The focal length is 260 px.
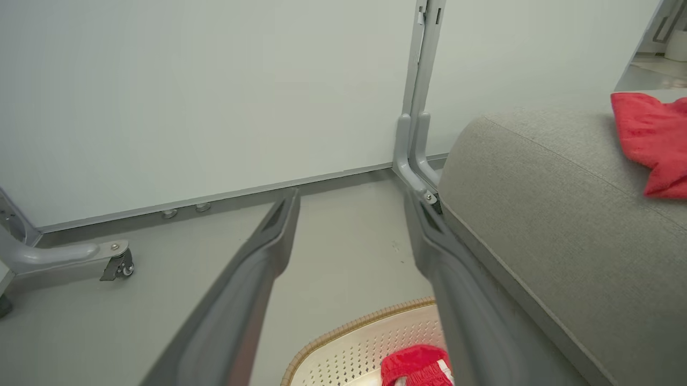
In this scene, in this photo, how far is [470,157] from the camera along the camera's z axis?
0.528 m

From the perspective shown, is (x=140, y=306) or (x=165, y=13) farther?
(x=140, y=306)

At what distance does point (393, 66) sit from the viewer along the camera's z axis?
665 mm

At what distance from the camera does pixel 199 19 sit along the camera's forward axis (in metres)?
0.477

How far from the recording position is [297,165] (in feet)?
2.388

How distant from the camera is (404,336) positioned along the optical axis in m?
0.411

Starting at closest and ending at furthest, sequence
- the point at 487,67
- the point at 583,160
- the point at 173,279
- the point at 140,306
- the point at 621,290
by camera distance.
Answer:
the point at 621,290 → the point at 583,160 → the point at 140,306 → the point at 173,279 → the point at 487,67

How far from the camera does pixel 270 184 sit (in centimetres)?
73.4

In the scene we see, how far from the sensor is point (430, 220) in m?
0.089

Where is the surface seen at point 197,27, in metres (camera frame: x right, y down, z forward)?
(-0.276, -0.298, 0.482)

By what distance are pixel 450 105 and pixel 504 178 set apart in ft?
1.361

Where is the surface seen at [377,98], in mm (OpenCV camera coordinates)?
(89, -231, 698)

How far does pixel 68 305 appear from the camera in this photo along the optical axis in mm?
512

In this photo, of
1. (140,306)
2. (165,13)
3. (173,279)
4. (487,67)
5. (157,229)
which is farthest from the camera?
(487,67)

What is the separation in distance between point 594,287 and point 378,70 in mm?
587

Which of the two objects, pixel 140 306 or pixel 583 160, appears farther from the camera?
pixel 140 306

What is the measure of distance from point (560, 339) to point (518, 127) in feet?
1.172

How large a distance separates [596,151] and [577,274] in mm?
180

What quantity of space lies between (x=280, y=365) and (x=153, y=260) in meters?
0.405

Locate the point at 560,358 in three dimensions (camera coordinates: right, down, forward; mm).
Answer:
(382, 307, 442)

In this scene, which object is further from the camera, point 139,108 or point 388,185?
point 388,185

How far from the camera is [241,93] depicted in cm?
57.5

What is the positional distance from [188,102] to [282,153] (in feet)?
0.784
